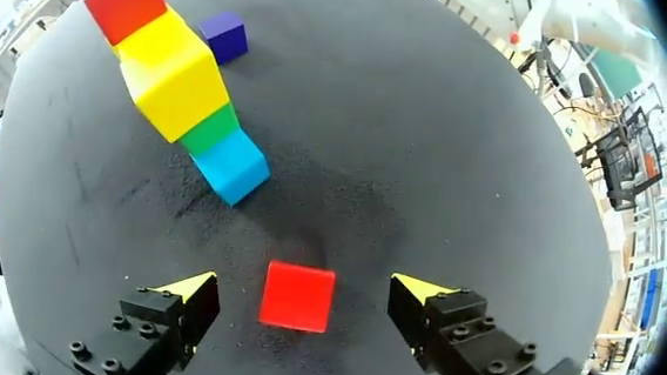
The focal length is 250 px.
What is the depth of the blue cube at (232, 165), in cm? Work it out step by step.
Real size ≈ 3.0 cm
Edges: (209, 183), (256, 148)
Size in pixels = √((256 − 209)² + (183 − 148)²) = 59 px
Depth = focal length × real size / size in pixels = 250 × 3.0 / 59 = 12.7 cm
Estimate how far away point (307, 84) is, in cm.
17.4
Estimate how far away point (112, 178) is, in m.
0.15
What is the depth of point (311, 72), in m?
0.18
